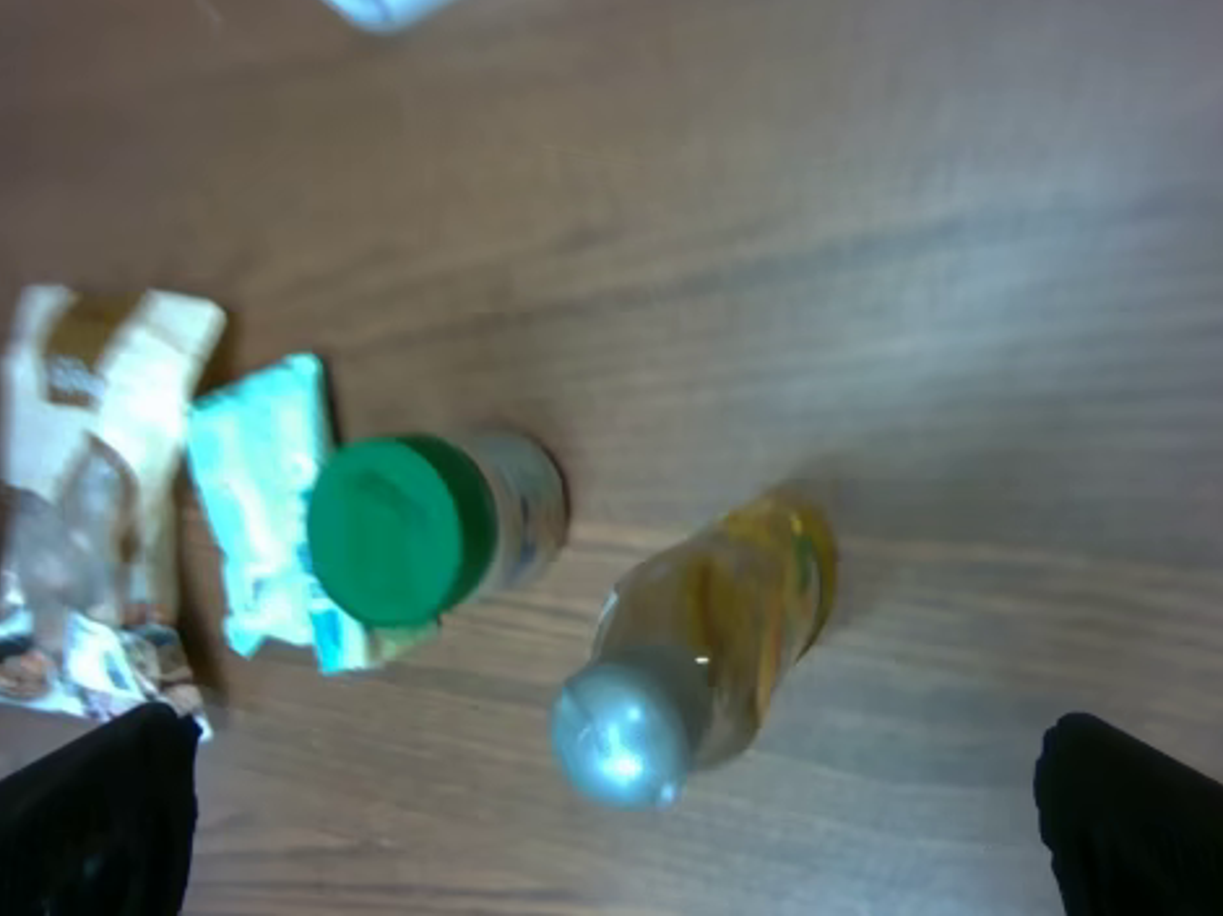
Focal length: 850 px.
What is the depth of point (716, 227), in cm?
32.4
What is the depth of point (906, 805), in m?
0.311
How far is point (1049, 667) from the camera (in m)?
0.291
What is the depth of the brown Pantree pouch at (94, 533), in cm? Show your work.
Real size ≈ 21.2 cm
Edge pixels: (82, 713), (112, 297)
Size in pixels = √((112 - 82)² + (713 - 297)²) = 417 px
Distance from the camera = focal length · real size / size in pixels = 850 · 21.2 / 417 = 43.2 cm
